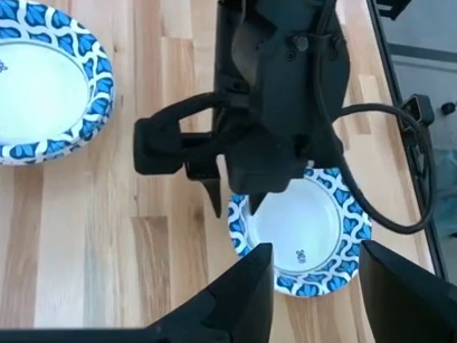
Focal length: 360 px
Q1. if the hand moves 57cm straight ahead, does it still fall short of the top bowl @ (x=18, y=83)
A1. nope

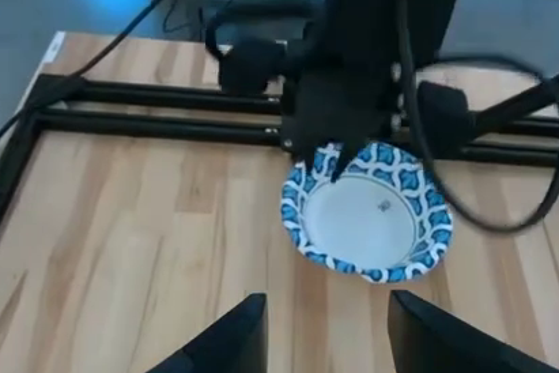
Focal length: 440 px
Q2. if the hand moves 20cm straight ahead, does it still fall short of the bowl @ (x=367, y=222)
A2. yep

